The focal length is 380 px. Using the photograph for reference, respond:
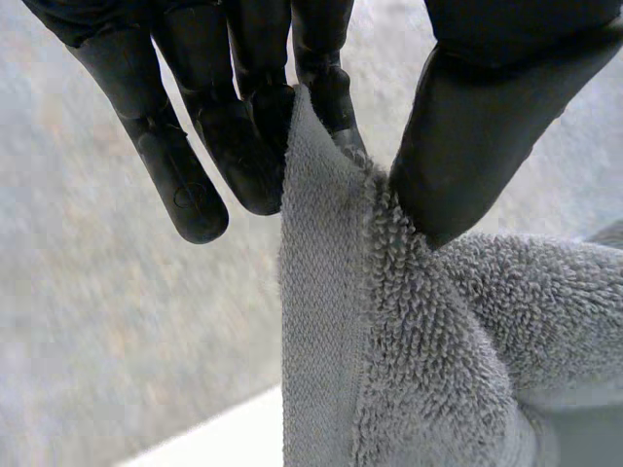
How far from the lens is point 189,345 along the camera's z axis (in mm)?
519

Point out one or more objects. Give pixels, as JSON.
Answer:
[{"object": "towel", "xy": [419, 322]}]

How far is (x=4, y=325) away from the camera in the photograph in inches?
17.35

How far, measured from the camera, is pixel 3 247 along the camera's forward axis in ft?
1.468

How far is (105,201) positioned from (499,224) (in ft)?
2.345

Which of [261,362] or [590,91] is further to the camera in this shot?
[590,91]

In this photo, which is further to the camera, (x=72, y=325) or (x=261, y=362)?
(x=261, y=362)

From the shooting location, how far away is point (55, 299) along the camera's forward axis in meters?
0.463

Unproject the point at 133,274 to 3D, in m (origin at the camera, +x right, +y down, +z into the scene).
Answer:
(-0.235, 0.050, 0.500)

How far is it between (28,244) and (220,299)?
0.794 feet

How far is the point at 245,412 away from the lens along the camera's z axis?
0.515 meters

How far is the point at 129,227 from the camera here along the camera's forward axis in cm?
50.4

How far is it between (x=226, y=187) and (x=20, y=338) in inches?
12.26

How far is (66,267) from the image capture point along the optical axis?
47.1 cm

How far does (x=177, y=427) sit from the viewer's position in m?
0.503

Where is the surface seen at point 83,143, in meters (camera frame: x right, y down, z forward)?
(-0.297, -0.121, 0.491)

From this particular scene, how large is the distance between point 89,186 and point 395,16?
0.620 m

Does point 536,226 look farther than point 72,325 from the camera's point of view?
Yes
